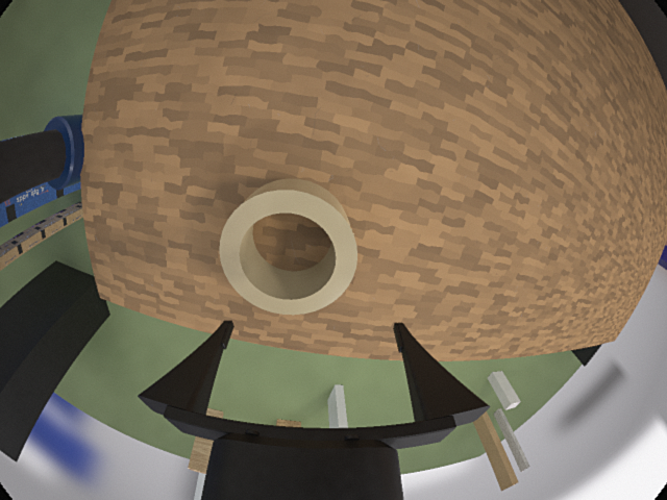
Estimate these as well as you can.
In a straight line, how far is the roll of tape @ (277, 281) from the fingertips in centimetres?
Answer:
10.8 centimetres
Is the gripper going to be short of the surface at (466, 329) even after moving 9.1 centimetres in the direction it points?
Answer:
yep
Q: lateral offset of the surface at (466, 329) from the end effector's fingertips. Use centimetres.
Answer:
20.1 centimetres to the right
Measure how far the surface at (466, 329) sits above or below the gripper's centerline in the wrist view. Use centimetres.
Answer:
15.5 centimetres down
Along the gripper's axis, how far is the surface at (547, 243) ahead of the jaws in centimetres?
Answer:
13.6 centimetres
